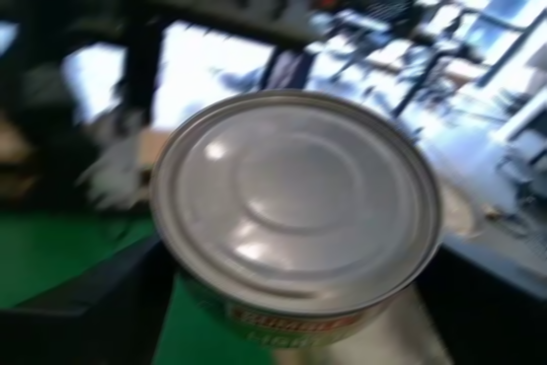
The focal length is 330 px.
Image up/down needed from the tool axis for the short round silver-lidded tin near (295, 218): Up.
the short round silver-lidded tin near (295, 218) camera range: 88mm.
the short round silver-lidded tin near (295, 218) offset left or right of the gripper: 3mm to the left.
